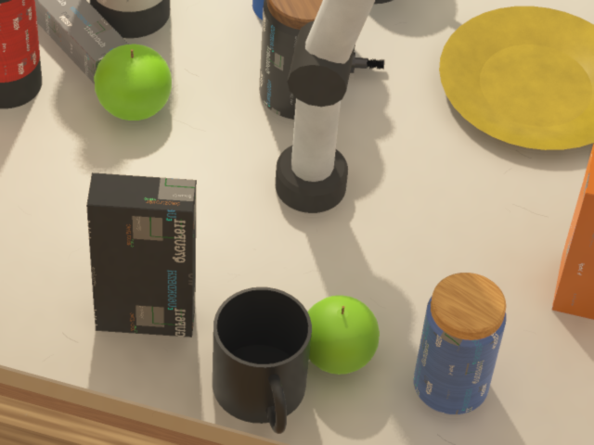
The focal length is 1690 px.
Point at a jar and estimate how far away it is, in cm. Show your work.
Pixel: (459, 343)
Opposite edges: (422, 335), (498, 351)
Span in the image = sqrt((498 - 422)**2 + (351 - 335)**2) = 78 px
Actual span ~ 6.8 cm
Distance from the camera = focal length * actual span / span in the image = 1690 * 6.8 / 78 = 147.3 cm
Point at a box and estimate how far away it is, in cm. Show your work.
Pixel: (143, 253)
Opposite edges: (90, 254), (195, 255)
Span in the image = sqrt((195 - 90)**2 + (255 - 254)**2) = 105 px
Actual span ~ 9.3 cm
Distance from the camera = focal length * actual span / span in the image = 1690 * 9.3 / 105 = 149.7 cm
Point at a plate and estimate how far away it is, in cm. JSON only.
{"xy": [523, 76], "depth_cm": 182.5}
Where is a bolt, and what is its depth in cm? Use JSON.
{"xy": [366, 63], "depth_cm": 180.9}
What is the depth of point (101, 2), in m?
1.807
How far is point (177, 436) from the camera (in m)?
2.451
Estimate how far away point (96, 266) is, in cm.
151.3
